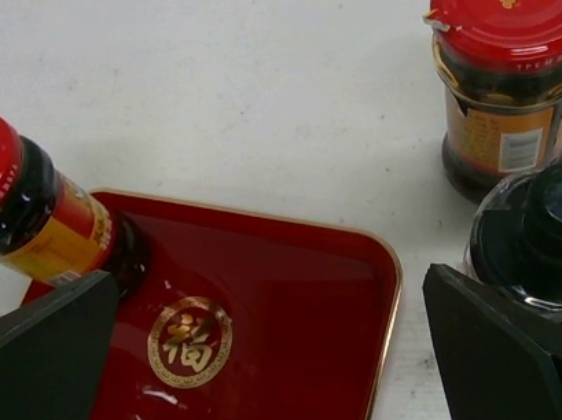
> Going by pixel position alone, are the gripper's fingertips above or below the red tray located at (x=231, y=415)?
Above.
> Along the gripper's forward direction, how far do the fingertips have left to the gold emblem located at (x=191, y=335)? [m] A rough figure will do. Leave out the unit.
0.07
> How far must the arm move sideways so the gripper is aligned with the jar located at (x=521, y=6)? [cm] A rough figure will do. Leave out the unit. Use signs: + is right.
9
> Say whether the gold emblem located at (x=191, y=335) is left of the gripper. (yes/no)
Yes.
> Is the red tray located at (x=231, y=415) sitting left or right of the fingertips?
left
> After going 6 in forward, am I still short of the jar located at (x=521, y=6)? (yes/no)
No.
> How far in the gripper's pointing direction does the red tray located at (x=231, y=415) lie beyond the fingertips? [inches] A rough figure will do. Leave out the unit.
1
